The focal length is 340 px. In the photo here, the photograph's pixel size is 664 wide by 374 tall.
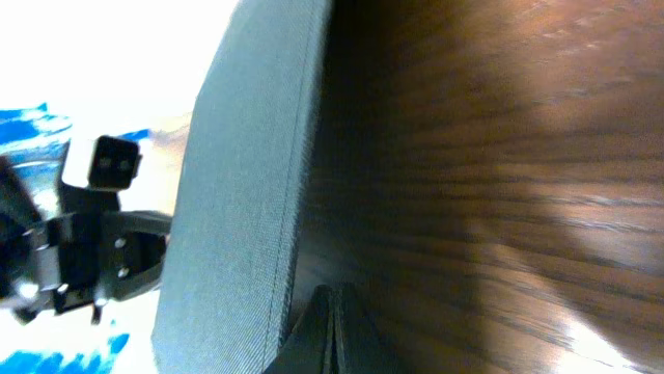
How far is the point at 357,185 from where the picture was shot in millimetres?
164

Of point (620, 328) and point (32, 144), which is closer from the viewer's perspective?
point (620, 328)

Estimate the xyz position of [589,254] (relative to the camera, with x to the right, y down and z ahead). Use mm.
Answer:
(66, 17, 84)

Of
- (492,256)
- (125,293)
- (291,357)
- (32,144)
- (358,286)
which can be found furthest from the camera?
(32,144)

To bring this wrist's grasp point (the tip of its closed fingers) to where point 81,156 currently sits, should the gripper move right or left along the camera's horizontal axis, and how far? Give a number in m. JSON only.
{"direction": "left", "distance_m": 0.188}

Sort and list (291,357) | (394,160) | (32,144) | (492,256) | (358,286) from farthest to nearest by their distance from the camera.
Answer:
1. (32,144)
2. (358,286)
3. (394,160)
4. (492,256)
5. (291,357)

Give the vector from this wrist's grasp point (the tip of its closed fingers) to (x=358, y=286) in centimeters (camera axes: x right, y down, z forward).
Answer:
(1.5, 1.6, 7.4)

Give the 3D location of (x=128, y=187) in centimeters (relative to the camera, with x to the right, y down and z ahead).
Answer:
(-16.6, 0.2, 27.7)

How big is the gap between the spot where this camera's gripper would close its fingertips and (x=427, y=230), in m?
0.054

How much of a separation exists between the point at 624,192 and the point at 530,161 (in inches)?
0.88

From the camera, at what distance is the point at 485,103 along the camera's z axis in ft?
0.345

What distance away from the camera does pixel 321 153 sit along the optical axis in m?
0.190

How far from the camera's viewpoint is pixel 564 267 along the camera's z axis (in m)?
0.089

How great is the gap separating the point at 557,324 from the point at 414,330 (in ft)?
0.190

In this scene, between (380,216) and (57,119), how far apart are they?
927 millimetres

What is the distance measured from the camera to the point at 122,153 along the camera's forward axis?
0.268m

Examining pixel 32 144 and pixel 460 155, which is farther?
pixel 32 144

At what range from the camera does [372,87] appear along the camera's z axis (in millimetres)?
150

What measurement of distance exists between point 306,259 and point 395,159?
3.99 inches

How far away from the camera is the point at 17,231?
264 millimetres

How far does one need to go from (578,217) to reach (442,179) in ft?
0.143

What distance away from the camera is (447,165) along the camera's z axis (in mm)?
119

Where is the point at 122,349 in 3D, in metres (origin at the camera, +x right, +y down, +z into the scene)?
(-0.510, 0.407, 0.826)

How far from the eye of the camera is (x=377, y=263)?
0.507 feet

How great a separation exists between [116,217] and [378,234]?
19.9 cm

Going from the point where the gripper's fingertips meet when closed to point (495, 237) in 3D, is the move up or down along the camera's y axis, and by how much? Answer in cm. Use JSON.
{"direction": "up", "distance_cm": 1.8}

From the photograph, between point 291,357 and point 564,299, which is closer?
point 291,357
